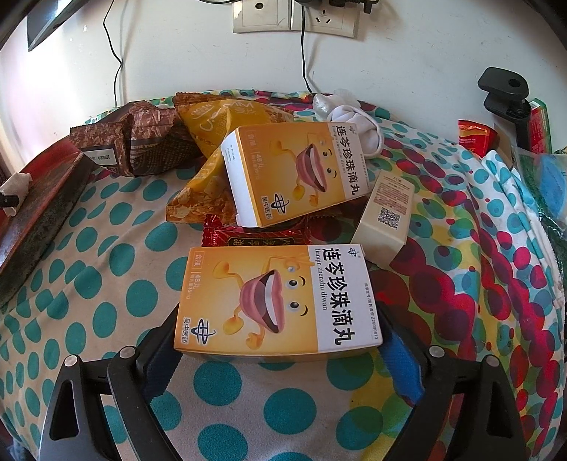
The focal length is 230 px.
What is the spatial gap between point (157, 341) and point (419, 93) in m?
0.38

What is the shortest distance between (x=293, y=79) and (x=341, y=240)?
267 millimetres

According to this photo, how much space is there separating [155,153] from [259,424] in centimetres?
18.4

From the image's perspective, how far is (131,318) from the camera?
0.325 ft

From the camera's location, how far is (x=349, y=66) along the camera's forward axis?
24.5 centimetres

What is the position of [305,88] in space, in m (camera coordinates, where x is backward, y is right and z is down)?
(-0.286, 0.031, -0.208)

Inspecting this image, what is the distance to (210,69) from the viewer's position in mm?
281

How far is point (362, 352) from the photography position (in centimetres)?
8.5

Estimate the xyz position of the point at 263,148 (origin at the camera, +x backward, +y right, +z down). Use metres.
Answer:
(-0.108, -0.010, -0.041)

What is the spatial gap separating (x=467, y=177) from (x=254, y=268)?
10.05 inches

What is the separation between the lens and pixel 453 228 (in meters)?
0.14

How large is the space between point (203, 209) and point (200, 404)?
4.14 inches

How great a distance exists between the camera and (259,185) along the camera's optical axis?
10.7cm

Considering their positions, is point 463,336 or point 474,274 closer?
point 463,336

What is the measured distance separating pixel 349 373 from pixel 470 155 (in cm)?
31.5

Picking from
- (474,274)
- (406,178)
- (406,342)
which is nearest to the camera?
(406,342)

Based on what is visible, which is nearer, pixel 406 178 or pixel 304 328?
pixel 304 328

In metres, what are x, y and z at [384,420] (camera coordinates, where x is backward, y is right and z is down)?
(-0.069, 0.047, 0.086)

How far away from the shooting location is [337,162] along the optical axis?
0.13 metres

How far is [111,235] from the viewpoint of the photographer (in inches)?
5.34

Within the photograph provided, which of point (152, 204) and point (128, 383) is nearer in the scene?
point (128, 383)

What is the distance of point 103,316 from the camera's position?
0.318 ft

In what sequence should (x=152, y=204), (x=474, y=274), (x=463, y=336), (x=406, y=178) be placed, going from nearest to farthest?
(x=463, y=336), (x=474, y=274), (x=152, y=204), (x=406, y=178)
